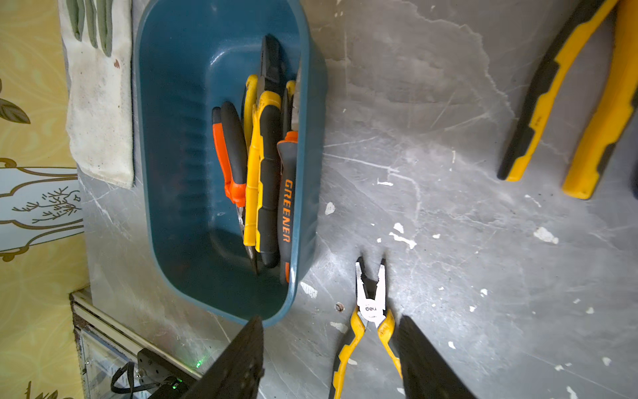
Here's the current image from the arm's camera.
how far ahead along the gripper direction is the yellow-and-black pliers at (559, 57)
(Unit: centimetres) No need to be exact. 9 centimetres
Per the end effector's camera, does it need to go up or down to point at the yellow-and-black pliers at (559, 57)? up
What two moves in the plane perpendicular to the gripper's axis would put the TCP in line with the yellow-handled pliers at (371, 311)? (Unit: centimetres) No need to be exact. 4 centimetres right, then 10 centimetres down
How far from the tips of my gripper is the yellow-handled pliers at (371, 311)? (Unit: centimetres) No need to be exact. 14 centimetres
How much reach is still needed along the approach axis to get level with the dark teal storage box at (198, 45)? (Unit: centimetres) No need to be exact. 18 centimetres
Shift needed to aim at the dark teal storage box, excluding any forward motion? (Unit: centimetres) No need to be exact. 12 centimetres left, then 12 centimetres up
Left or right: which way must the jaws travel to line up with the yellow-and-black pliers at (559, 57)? right
